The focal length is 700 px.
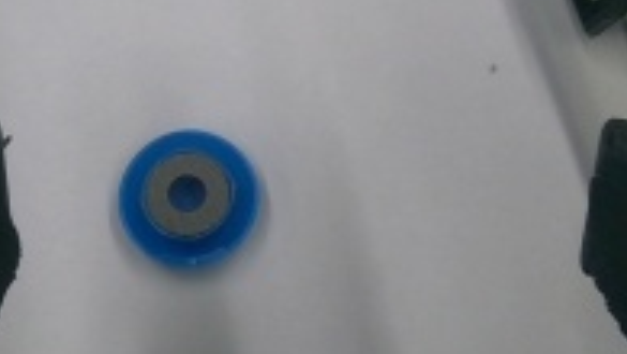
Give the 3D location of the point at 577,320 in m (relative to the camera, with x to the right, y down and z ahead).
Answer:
(0.053, 0.028, 0.152)

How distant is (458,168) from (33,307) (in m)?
0.10

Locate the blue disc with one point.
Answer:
(188, 194)

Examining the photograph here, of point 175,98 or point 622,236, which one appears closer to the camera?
point 622,236

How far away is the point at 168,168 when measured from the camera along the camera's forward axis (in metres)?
0.14

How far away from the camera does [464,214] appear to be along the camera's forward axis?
156 millimetres

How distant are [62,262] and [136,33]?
0.182 feet

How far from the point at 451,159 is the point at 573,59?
3.9cm

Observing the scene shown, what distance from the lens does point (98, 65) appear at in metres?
0.16

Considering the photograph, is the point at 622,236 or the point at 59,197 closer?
the point at 622,236

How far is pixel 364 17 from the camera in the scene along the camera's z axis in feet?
0.55

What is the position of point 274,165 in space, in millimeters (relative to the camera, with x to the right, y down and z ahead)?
(-9, -3, 155)

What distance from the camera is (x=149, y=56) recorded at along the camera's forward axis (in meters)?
0.16

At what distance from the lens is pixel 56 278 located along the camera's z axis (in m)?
0.14

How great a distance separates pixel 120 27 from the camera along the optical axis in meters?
0.16

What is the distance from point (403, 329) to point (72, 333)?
6.8 centimetres

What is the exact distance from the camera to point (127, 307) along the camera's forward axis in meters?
0.14
